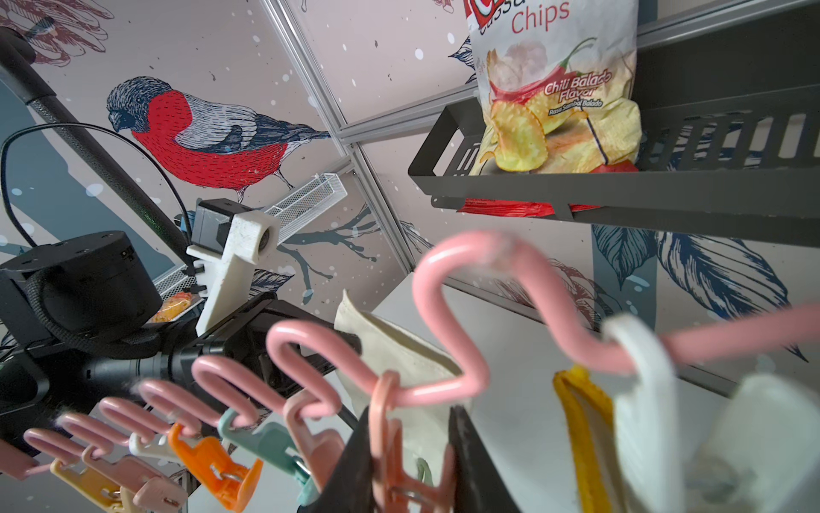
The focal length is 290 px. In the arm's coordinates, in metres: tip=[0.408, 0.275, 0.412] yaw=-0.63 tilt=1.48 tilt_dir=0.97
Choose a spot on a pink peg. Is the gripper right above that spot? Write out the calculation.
Pink peg: at (395, 462)
Spot straight below the gripper: (413, 417)
Gap right in the picture: about -0.002 m
Gap up in the picture: about -0.015 m
Picture right, in the arm's axes = (cos(yaw), sin(yaw)) = (cos(-0.63), sin(-0.63)) = (0.808, -0.589)
Picture up, in the arm's axes = (-sin(yaw), cos(yaw)) = (0.589, 0.808)
Move = gap right * picture right + gap up * picture up = -0.002 * (0.808, -0.589) + (-0.015) * (0.589, 0.808) = (-0.010, -0.011) m
New position = tip + move = (0.408, 0.275) + (-0.010, -0.011) = (0.398, 0.264) m
Length of the move = sqrt((-0.010)^2 + (-0.011)^2) = 0.015 m
Lined up (within 0.02 m)? 0.015 < 0.02, so yes
